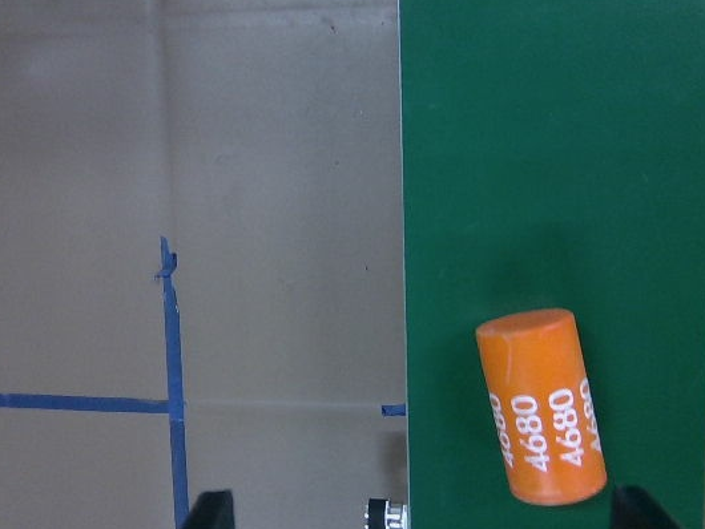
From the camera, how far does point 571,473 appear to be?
27.1 centimetres

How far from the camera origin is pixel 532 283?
30.2 centimetres

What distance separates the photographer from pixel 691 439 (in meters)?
0.297

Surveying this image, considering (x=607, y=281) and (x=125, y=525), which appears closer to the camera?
(x=607, y=281)

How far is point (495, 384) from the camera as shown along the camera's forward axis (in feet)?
0.914

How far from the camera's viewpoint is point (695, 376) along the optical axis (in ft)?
0.964

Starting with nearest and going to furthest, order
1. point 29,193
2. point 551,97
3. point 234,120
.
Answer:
point 551,97 → point 234,120 → point 29,193

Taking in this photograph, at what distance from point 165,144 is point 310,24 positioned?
0.390 feet

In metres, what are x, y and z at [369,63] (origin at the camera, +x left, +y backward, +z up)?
(-0.010, -0.374, 0.122)

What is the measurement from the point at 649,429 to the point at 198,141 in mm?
309

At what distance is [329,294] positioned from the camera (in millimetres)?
392

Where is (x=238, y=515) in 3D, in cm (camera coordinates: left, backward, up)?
(7.7, -41.5, -16.9)

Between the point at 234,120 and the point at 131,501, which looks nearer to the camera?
the point at 234,120

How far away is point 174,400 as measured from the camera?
415 millimetres

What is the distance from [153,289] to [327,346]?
121mm

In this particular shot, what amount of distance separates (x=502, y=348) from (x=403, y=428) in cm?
14.2

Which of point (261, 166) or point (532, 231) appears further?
point (261, 166)

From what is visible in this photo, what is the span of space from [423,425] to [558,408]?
0.074 meters

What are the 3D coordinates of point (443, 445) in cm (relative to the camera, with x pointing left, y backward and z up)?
(-4.7, -31.5, -9.4)

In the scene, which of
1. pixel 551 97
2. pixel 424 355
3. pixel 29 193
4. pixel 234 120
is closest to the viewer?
pixel 551 97

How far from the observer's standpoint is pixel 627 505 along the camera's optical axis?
133 millimetres

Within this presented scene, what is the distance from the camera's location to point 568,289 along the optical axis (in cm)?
29.9

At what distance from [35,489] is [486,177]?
0.378 m
